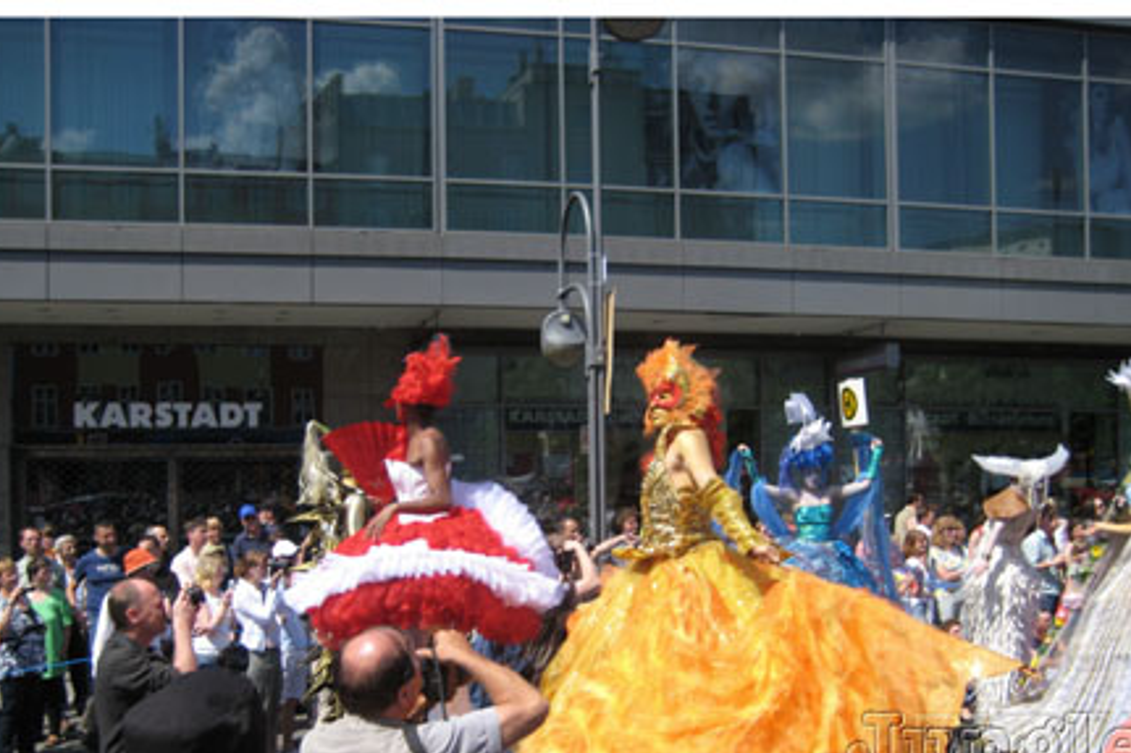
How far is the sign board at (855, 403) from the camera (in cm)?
903.9
